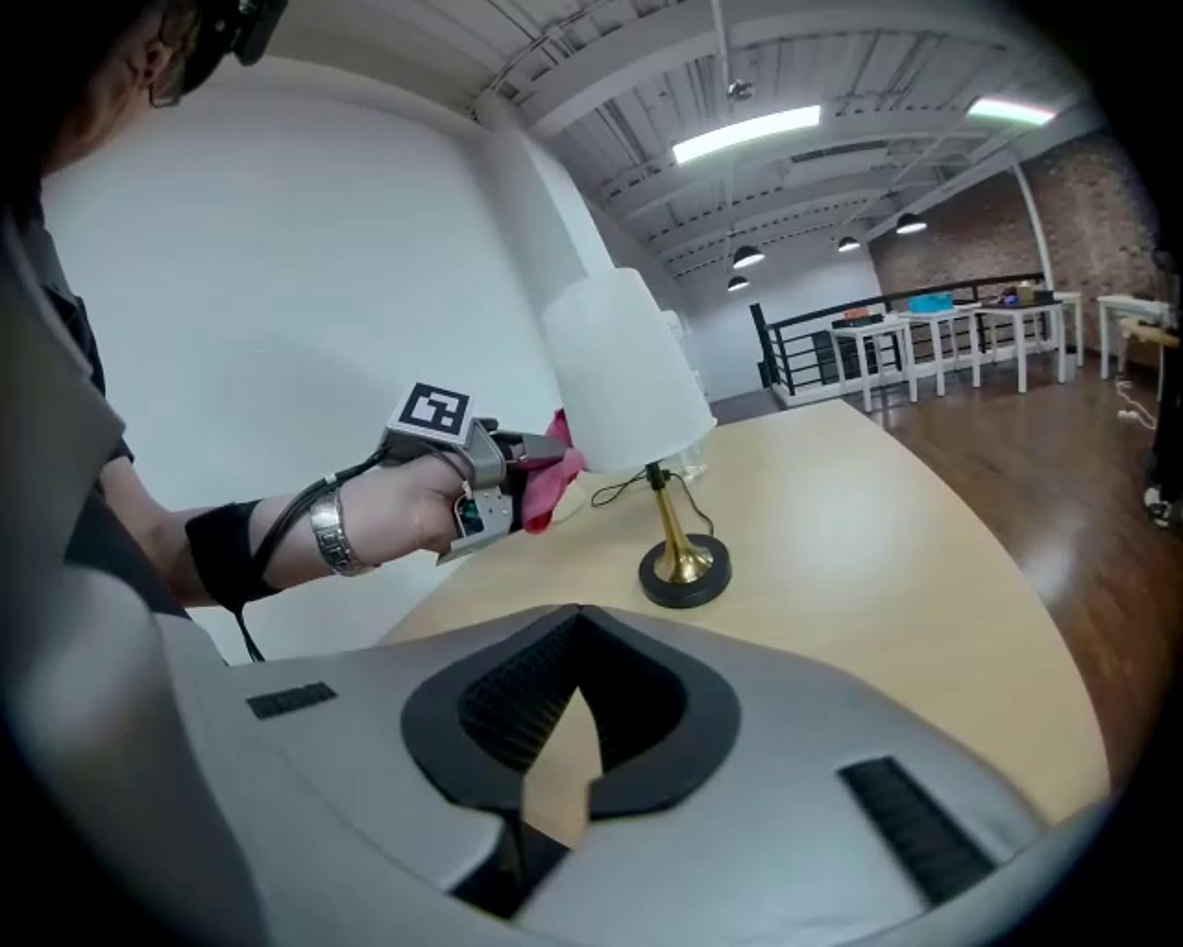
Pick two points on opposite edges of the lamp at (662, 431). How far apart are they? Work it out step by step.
Real size ≈ 13.0 cm
Endpoints: (588, 467), (708, 410)
Size in pixels = √((708 − 588)² + (467 − 410)²) = 133 px
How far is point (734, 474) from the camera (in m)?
0.580
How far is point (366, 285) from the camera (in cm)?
57.5
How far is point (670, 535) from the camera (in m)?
0.347
